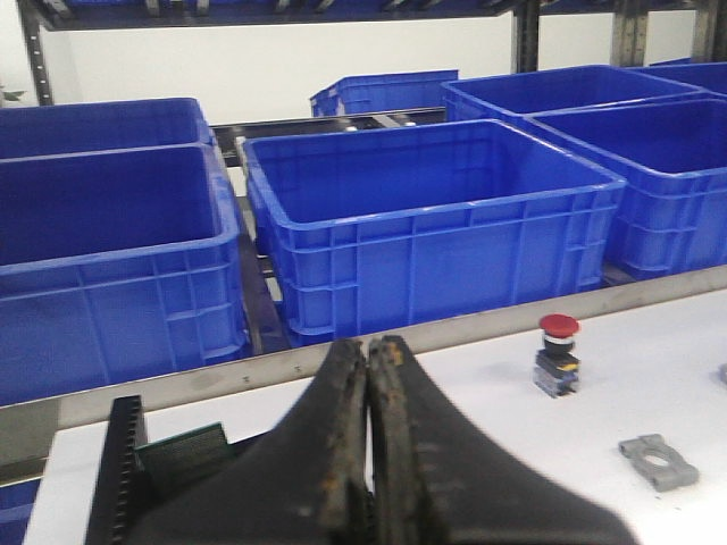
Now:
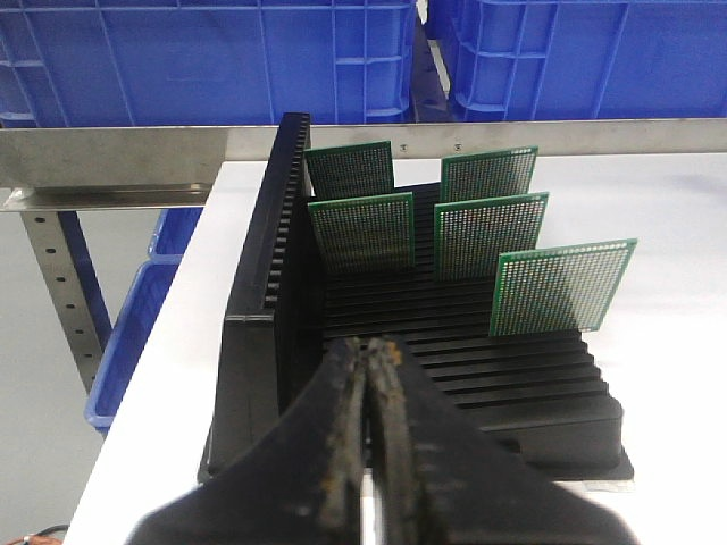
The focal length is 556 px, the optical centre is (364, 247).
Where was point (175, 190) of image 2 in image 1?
[4, 468]
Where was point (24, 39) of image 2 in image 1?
out of view
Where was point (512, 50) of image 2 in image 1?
[329, 283]
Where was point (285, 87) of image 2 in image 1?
[118, 348]
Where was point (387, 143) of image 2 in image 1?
[217, 423]
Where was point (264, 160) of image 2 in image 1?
[101, 423]
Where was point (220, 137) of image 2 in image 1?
[52, 408]
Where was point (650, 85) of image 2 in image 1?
[448, 291]
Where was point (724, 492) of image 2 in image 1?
out of view
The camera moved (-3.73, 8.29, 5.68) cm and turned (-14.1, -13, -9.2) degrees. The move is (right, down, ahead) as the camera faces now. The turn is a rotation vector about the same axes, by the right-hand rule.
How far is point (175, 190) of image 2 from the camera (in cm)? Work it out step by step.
Match in image 1: (4, 468)
Lens distortion: small
With the camera's turn undone = (4, 468) rotated by (14.1, 13, 9.2) degrees = (160, 265)
Parallax in y = 265 − 190 = 75 px
Pixels from centre = 265 − 247 = 18 px
Depth = (focal length × move down − pixels from centre × move ahead) / parallax = (556 × 8.29 − 18 × 5.68) / 75 = (4609.24 − 102.24) / 75 = 4507 / 75 = 60.1 cm
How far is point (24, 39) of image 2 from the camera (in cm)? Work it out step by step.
Match in image 1: out of view, so can't triangulate
Estimated depth ≈ 50.1 cm
